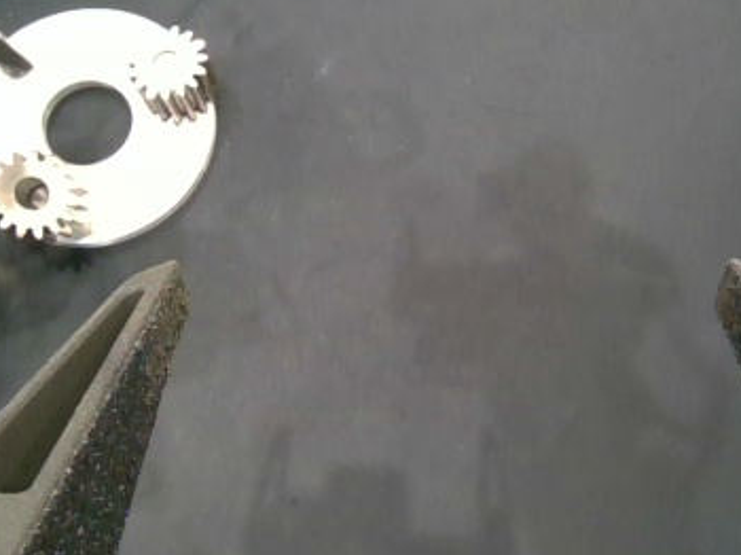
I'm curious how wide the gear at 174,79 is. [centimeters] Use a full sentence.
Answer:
To fit around the gear at 174,79, the fingers should spread 4.1 cm.
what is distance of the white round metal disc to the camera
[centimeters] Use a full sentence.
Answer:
The white round metal disc lies at roughly 38.2 cm from the camera.
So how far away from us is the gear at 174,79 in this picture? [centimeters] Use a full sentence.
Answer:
The gear at 174,79 lies at roughly 36.3 cm from the camera.
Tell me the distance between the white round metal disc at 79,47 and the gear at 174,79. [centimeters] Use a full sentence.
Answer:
The real-world distance between the white round metal disc at 79,47 and the gear at 174,79 is approximately 6.7 cm.
